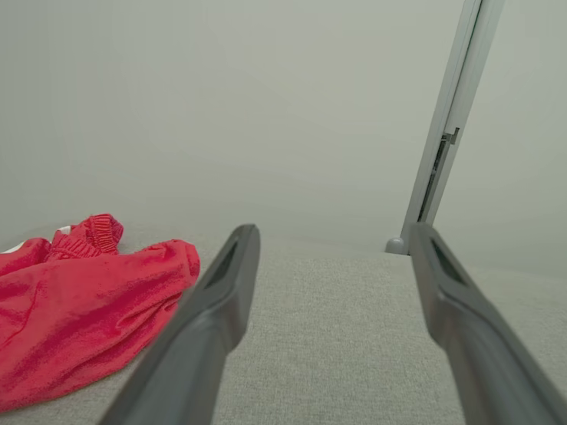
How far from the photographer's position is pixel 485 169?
0.740 metres

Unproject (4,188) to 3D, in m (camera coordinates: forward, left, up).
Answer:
(0.856, 0.572, 0.052)

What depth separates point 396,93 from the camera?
0.698m

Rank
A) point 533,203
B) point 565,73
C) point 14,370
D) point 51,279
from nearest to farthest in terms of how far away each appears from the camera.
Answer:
point 14,370, point 51,279, point 565,73, point 533,203

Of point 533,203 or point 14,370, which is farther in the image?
point 533,203

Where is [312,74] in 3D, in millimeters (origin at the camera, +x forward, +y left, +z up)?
(699, -54, 261)

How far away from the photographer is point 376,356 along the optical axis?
0.998 feet

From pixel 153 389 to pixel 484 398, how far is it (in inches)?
2.13

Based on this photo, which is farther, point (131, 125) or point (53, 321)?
point (131, 125)

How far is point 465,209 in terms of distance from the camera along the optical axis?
0.782 metres

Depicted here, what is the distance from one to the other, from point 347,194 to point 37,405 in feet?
2.059

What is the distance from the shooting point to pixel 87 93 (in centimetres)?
75.2

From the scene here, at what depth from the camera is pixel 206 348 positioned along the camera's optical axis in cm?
7.5

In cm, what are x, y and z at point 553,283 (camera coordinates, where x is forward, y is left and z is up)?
(46.8, -36.1, -9.8)

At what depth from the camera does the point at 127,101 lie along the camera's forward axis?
0.754m

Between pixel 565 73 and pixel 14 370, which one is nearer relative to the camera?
pixel 14 370

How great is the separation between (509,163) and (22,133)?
0.981 meters

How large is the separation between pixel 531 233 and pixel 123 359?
0.837 metres

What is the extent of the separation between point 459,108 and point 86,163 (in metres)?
0.754

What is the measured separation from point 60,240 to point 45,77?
536 mm

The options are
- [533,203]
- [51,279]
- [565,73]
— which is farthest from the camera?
[533,203]

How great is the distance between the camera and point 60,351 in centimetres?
26.3

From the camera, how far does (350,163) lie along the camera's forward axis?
764mm
